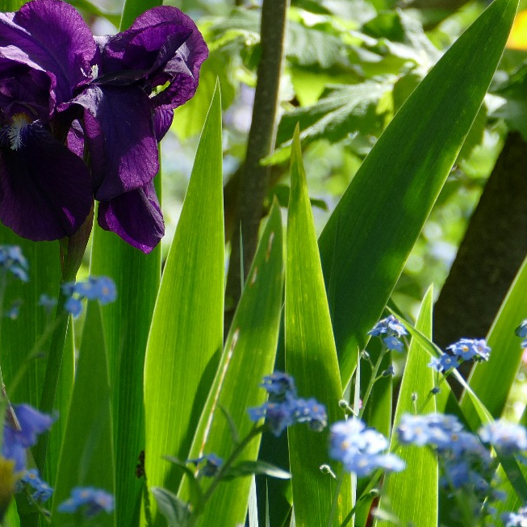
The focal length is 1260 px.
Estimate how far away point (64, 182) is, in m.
0.575
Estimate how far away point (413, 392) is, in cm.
62.8
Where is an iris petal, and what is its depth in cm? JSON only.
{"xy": [43, 187], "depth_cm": 57.9}
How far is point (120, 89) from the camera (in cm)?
58.1
